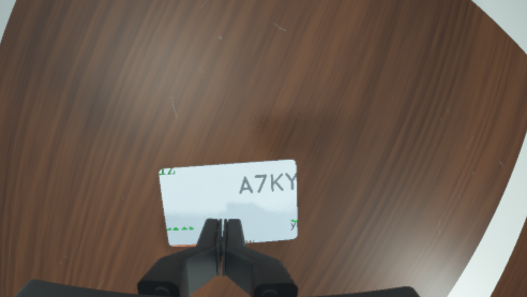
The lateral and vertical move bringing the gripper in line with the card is 0.3 cm right and 0.4 cm up.
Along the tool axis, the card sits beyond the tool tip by 4.2 cm.
